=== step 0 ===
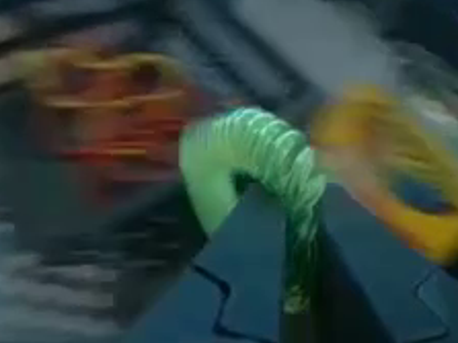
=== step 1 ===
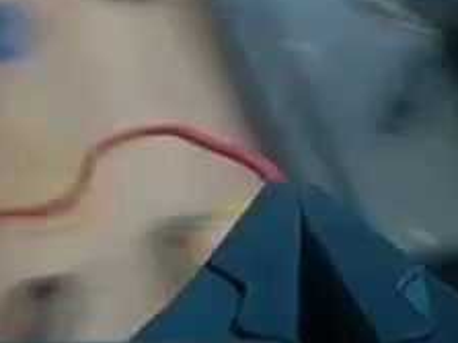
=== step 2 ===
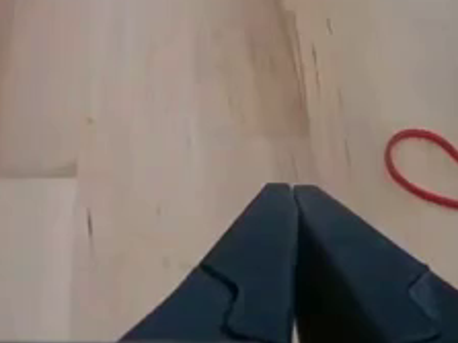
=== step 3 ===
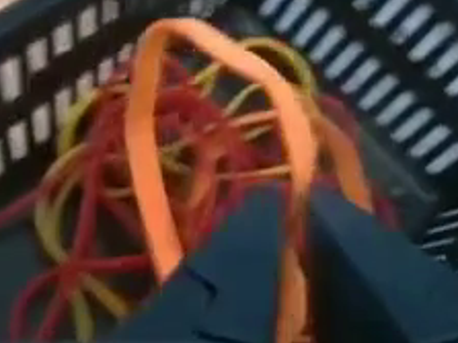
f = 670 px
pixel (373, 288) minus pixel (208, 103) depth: -95 mm.
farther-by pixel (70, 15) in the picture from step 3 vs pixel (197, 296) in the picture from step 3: 68 mm.
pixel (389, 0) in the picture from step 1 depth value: 2680 mm.
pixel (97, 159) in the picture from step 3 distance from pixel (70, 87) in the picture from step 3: 19 mm.
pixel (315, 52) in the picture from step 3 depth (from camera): 199 mm.
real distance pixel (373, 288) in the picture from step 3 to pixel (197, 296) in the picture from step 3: 19 mm.
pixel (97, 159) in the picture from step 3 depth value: 163 mm.
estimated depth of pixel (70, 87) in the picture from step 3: 160 mm.
